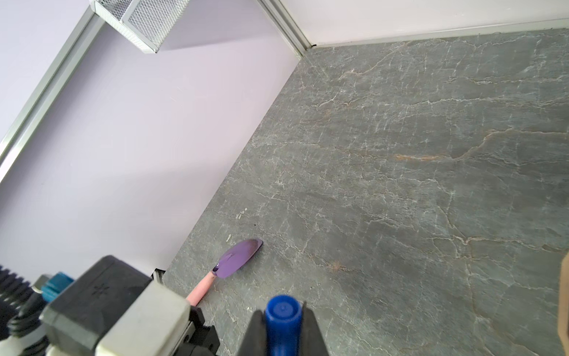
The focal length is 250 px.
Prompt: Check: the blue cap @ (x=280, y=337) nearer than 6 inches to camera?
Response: yes

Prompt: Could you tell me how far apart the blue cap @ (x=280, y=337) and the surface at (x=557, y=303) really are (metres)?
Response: about 0.252 metres

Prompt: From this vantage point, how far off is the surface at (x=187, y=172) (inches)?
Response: about 25.0 inches

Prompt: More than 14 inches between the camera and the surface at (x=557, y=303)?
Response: no

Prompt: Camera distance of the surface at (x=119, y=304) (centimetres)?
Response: about 9.9 centimetres

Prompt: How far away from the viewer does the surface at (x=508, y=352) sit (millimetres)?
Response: about 201 millimetres

